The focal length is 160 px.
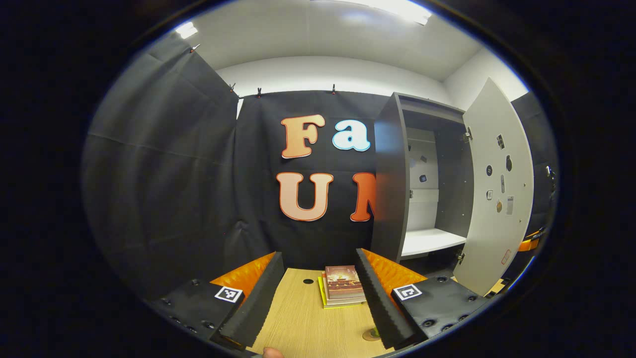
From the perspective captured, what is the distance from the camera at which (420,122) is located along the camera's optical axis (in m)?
0.567

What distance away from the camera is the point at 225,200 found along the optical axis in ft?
2.514

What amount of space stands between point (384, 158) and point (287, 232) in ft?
2.327

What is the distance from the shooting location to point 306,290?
0.594 metres

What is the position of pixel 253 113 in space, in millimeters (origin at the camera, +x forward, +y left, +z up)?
(897, 415, 498)

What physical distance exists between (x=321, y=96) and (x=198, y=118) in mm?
767

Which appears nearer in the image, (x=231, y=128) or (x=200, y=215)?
(x=200, y=215)

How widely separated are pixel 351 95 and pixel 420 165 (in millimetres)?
693

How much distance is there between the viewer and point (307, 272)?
31.11 inches

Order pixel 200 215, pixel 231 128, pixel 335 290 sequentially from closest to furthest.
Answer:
1. pixel 335 290
2. pixel 200 215
3. pixel 231 128

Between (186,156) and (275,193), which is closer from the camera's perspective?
(186,156)

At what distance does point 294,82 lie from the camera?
3.885 feet

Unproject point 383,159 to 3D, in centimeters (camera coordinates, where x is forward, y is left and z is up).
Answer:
(64.4, -29.2, 10.3)

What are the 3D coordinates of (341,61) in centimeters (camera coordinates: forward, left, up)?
(116.0, -24.5, 136.4)

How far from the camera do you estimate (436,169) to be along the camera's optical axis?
690 millimetres

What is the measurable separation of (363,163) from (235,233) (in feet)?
2.876

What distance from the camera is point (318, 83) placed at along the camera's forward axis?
1.168 m

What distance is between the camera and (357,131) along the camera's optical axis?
2.989ft

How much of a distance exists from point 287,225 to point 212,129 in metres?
0.757

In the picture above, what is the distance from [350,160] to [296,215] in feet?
1.547

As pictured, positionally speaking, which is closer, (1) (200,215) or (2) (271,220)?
(1) (200,215)

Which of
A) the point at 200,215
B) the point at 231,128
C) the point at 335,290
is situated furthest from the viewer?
the point at 231,128

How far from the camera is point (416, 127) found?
672 mm
